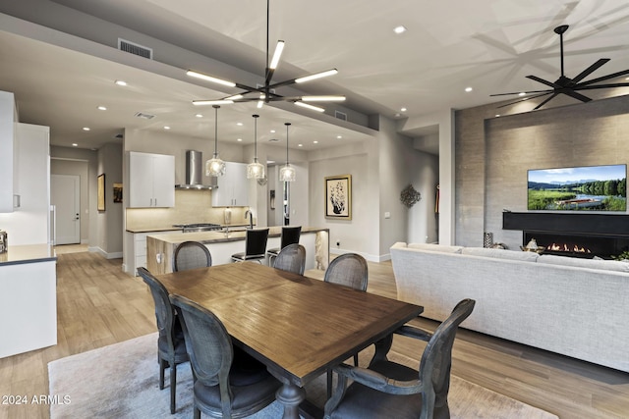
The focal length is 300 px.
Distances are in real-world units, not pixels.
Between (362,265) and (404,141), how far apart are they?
6.19 meters

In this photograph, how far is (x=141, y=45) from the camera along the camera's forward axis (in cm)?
362

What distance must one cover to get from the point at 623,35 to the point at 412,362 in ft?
15.3

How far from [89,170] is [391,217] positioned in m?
8.70

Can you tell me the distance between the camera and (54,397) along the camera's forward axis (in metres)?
2.17

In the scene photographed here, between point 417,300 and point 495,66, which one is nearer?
point 417,300

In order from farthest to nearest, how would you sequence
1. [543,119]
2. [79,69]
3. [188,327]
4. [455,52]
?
[543,119], [455,52], [79,69], [188,327]

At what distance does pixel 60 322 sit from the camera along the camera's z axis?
3.49m

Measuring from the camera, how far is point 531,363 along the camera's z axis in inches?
103

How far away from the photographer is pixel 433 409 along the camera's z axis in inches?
50.1

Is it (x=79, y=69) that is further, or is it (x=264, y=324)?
(x=79, y=69)

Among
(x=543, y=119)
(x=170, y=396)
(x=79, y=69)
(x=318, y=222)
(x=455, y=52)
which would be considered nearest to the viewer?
(x=170, y=396)

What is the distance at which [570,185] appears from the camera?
5.53 m

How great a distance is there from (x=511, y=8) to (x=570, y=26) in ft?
3.17

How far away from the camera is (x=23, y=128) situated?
11.9ft

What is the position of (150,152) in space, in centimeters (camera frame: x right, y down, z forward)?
(-343, -120, 632)

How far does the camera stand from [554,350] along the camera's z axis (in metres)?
2.68

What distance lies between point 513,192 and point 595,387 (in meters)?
4.64

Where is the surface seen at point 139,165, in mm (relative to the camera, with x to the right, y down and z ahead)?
(-3461, -872, 5949)

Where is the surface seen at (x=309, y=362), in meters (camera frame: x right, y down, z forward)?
(-0.02, 0.64, 1.26)

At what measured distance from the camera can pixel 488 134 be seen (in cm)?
649

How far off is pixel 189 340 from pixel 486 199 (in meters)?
6.61
